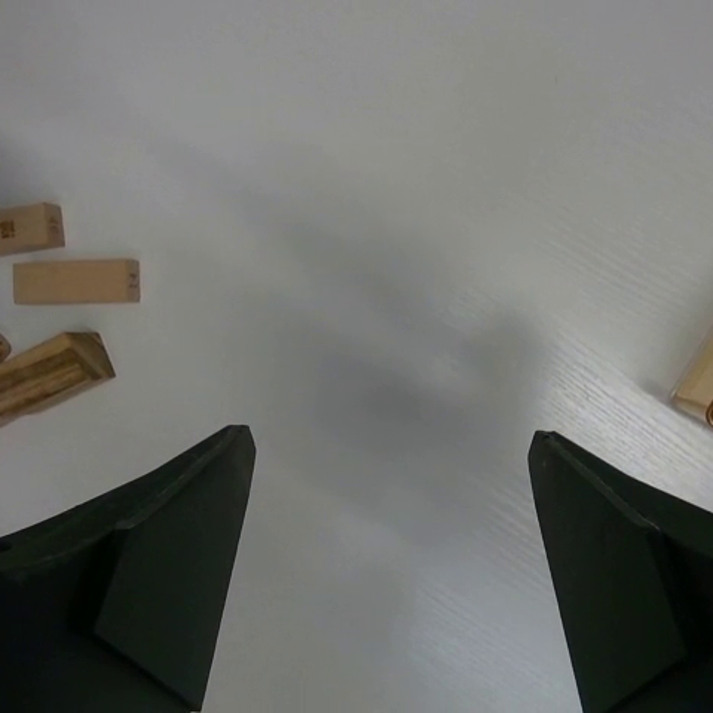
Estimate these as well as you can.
Input: Would the numbered plank at (24, 229) have to move leftward in the picture to reach its centre?
A) yes
B) no
Output: B) no
Input: If this photo were mirrored side-to-side, on which side of centre would the numbered plank at (24, 229) be: left or right?
A) right
B) left
Output: A) right
